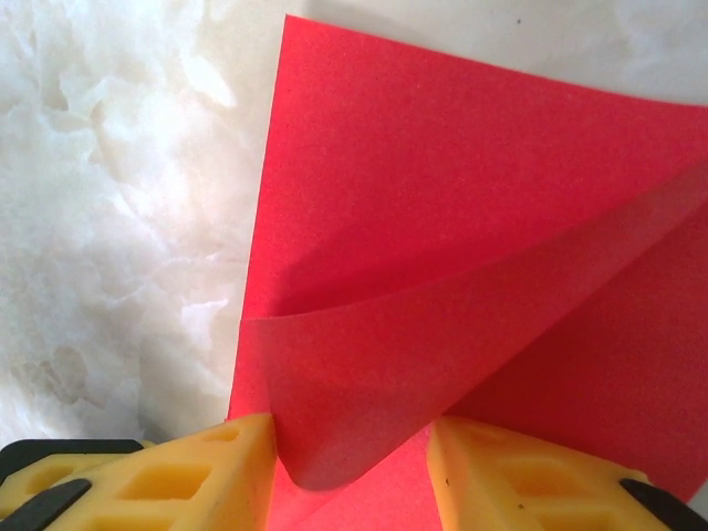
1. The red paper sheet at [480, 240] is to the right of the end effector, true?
yes
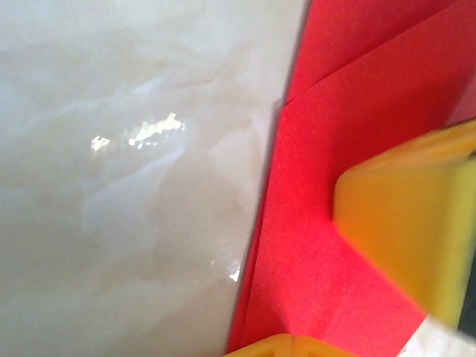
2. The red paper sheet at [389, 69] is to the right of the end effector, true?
yes
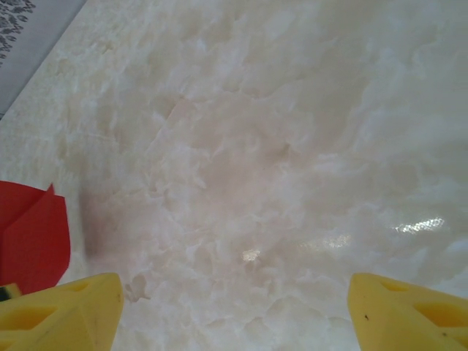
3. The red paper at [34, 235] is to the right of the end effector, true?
no
